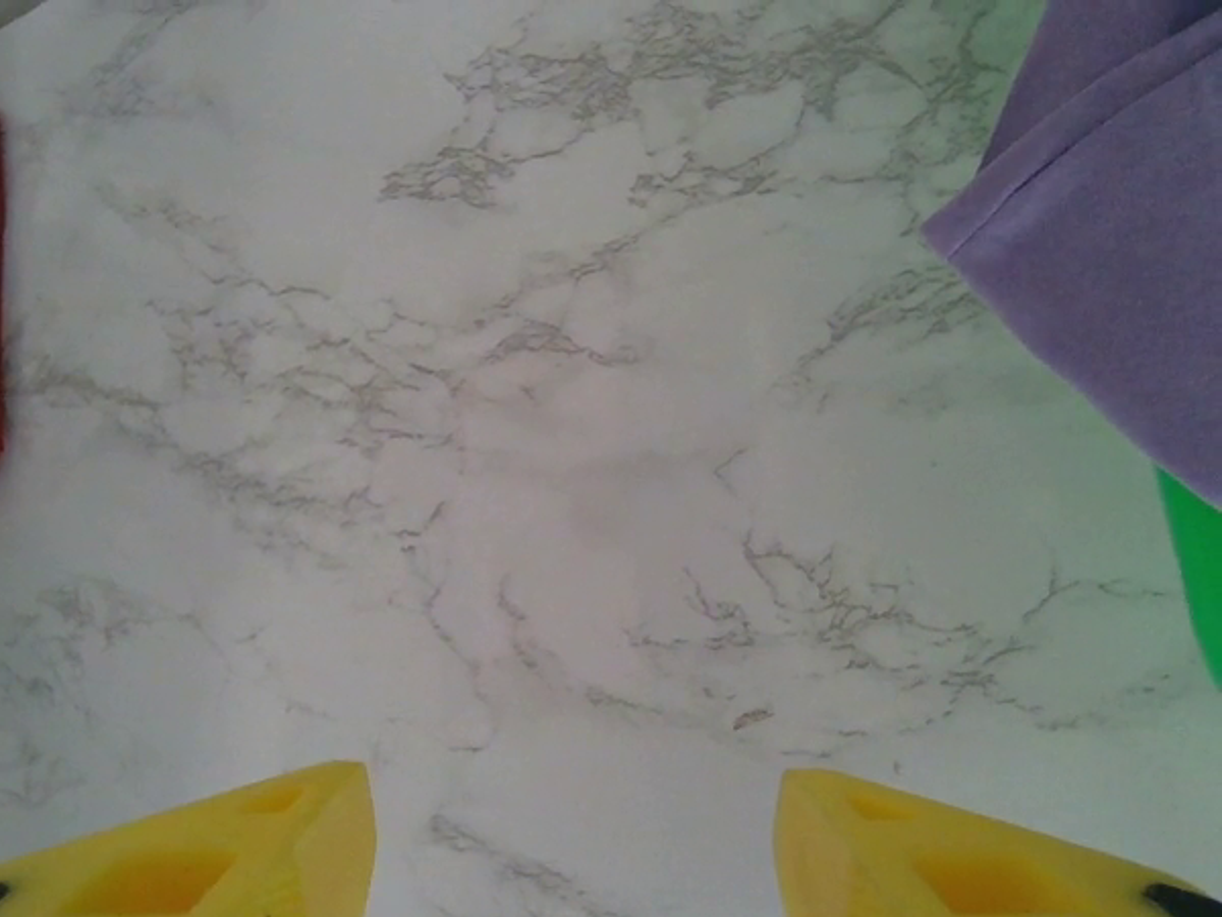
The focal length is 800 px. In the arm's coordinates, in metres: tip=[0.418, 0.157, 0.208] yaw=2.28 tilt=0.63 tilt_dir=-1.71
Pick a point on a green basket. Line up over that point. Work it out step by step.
Green basket: pixel (1196, 524)
Where the gripper would land: (826, 619)
Offset right in the picture ≈ 0.080 m
Offset up in the picture ≈ 0.033 m
Picture right, in the arm's axes = (cos(yaw), sin(yaw)) = (cos(2.28), sin(2.28)) = (-0.651, 0.759)
Picture up, in the arm's axes = (-sin(yaw), cos(yaw)) = (-0.759, -0.651)
Move = offset right · picture right + offset up · picture up = 0.080 · (-0.651, 0.759) + 0.033 · (-0.759, -0.651) = (-0.077, 0.039) m
Target = tip + move = (0.418, 0.157) + (-0.077, 0.039) = (0.341, 0.196) m
Length of the move = √((-0.077)² + 0.039²) = 0.086 m
Lined up already (within 0.02 m)? 0.086 ≥ 0.02, so no
